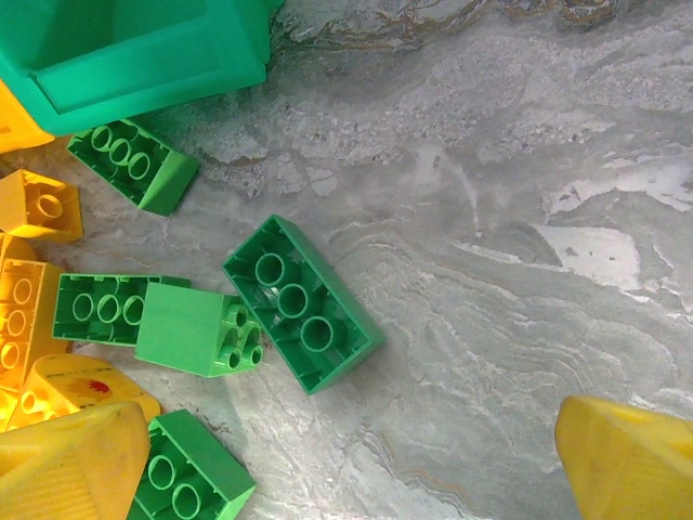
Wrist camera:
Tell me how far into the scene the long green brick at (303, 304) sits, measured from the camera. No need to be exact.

~17 cm

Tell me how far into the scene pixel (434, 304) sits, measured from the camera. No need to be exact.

~16 cm

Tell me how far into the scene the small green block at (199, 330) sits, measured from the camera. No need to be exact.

~16 cm

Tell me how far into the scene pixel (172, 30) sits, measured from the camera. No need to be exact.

~17 cm

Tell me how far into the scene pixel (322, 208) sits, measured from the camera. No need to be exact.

~19 cm

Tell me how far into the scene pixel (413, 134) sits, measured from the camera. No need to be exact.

~18 cm

